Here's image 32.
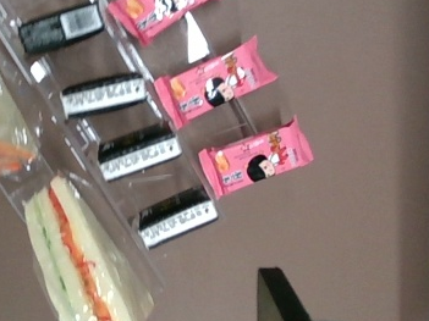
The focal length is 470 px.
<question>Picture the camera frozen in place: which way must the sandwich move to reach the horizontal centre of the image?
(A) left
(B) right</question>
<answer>(B) right</answer>
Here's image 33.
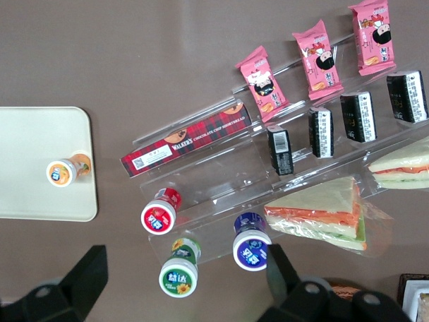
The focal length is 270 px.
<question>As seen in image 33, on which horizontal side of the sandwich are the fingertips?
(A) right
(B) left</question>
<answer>(B) left</answer>
